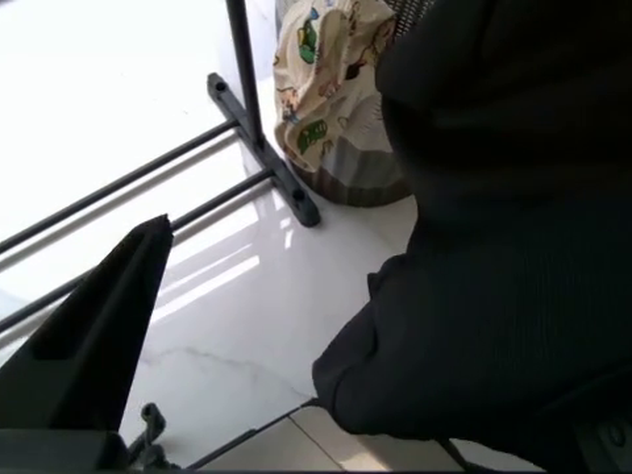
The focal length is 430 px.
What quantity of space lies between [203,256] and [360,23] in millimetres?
534

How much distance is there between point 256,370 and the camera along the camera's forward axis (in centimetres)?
71.2

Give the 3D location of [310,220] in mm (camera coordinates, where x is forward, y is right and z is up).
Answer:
(808, -13, 30)

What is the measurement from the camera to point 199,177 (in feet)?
2.786

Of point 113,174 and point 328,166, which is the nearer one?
point 328,166

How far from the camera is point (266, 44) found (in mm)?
990

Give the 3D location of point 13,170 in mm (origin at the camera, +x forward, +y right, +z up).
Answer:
(833, -606, 133)

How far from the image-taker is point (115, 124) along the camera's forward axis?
0.889 metres

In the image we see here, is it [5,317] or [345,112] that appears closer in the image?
[345,112]

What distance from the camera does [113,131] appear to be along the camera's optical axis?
34.76 inches

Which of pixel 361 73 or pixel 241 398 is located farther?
pixel 241 398

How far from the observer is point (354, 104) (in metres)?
0.437

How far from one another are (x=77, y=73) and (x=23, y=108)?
138 mm

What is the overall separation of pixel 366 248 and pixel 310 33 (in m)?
0.482

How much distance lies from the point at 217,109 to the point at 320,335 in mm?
524

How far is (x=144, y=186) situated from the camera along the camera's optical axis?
83.4 cm

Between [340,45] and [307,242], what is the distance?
1.548ft

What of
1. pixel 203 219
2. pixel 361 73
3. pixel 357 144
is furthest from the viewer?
pixel 203 219

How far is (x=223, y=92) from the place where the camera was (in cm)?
88.5

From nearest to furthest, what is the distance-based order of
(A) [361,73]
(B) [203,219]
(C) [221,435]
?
1. (A) [361,73]
2. (C) [221,435]
3. (B) [203,219]

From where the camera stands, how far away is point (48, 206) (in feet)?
2.652

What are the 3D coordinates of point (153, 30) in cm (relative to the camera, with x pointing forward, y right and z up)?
(99.2, -38.2, 48.4)

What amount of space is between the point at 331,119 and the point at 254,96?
0.303 meters
